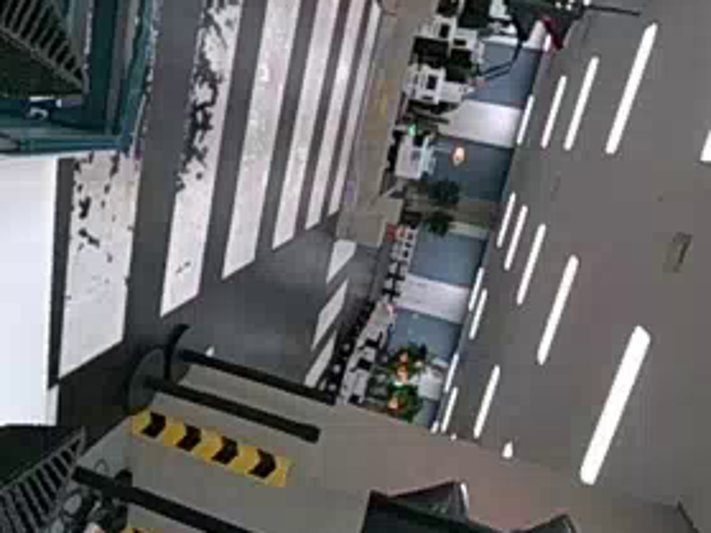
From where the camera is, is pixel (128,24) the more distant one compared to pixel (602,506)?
no
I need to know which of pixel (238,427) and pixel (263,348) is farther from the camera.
pixel (263,348)
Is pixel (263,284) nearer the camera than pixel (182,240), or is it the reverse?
pixel (182,240)
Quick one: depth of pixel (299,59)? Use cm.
366 centimetres
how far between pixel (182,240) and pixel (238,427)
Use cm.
97 centimetres
